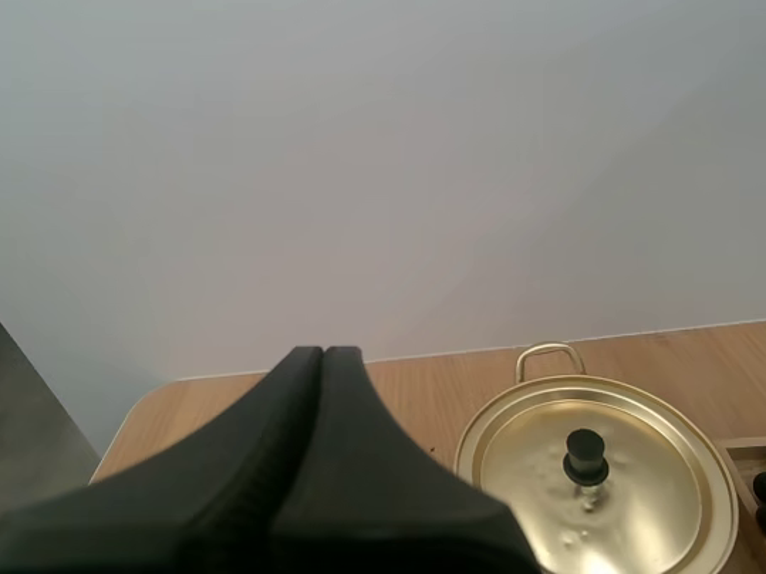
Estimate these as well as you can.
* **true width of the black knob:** 24 millimetres.
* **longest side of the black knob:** 34 millimetres.
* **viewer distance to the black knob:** 337 millimetres.
